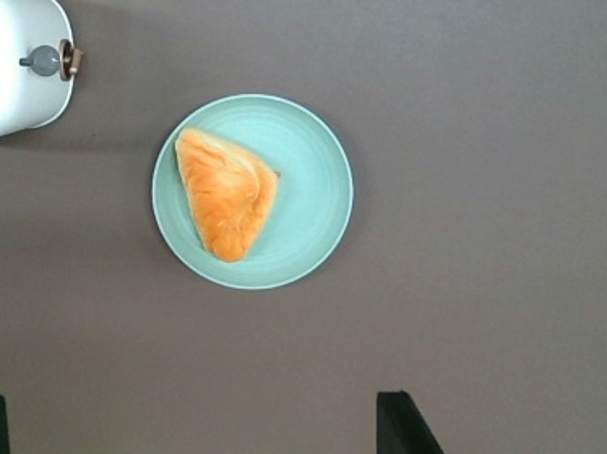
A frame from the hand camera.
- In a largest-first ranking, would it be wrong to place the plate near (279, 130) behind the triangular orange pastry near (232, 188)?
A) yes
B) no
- A
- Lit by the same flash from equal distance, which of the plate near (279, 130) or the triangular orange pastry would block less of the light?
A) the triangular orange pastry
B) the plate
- A
